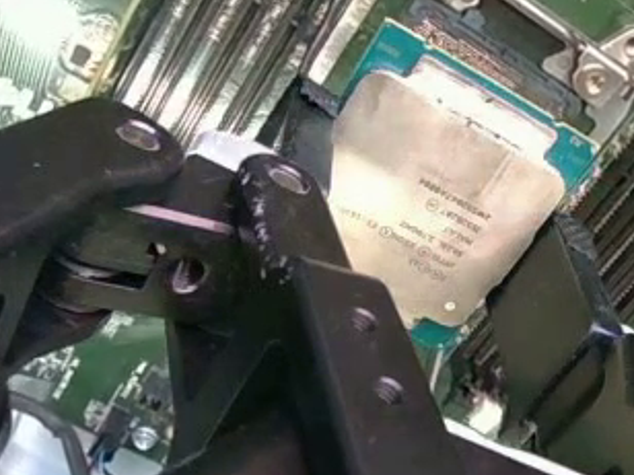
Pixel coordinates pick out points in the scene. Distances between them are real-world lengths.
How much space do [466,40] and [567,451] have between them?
0.117 metres

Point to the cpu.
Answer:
(464, 186)

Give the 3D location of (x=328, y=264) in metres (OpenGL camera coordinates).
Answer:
(0.001, -0.003, -0.096)

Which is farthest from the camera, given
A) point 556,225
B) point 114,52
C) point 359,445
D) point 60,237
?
point 114,52

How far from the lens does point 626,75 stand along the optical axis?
7.96 inches

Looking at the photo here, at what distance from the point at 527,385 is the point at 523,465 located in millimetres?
46

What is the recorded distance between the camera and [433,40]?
0.649 ft

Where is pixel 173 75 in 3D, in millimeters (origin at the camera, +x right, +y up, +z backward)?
(-36, 41, -211)

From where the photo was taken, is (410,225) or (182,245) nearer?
(182,245)

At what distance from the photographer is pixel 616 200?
0.219 meters

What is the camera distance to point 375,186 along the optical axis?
147 millimetres

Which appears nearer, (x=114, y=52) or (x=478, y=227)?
(x=478, y=227)

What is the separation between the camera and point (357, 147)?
0.144 meters

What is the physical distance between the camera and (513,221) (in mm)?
150

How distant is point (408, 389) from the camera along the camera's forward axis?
81 mm

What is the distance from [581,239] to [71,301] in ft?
0.296

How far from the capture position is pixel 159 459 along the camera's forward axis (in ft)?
0.898
